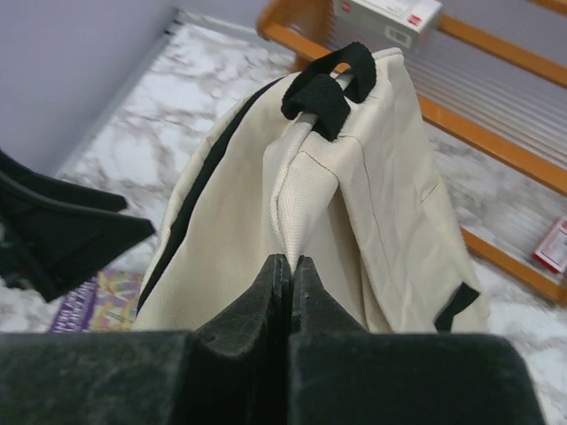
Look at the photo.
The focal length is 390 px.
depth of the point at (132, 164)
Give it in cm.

It's 62.1 centimetres away.

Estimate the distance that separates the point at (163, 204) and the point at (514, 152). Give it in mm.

Roughly 466 millimetres in a straight line.

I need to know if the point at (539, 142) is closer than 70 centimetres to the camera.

yep

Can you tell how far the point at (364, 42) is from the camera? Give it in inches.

I'd say 19.3 inches.

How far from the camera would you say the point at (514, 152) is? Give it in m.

That's 0.377 metres.

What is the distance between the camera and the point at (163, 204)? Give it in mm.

Roughly 586 millimetres from the viewpoint.

